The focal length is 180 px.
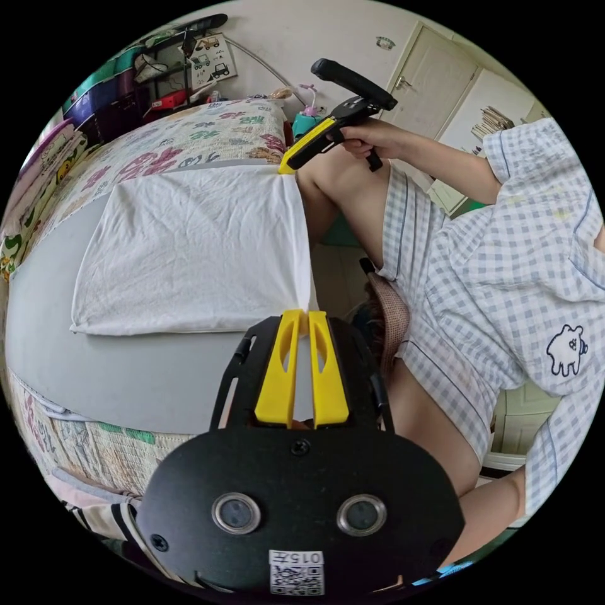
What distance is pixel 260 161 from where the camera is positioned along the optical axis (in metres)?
0.354

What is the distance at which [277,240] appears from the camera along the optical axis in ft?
0.810

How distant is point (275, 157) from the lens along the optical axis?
39.5cm

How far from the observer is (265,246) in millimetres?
242

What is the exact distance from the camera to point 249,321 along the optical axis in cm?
20.3

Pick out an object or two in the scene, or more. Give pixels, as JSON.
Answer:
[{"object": "person", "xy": [497, 276]}, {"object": "white short sleeve", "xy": [190, 245]}, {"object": "grey mat", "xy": [126, 371]}]

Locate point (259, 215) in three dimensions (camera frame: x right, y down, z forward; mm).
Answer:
(-71, -148, 257)

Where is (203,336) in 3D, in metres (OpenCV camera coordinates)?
(-0.120, 0.034, 0.191)

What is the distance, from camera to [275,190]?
28.0cm

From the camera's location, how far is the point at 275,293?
0.225 meters

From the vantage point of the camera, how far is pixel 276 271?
0.234 metres
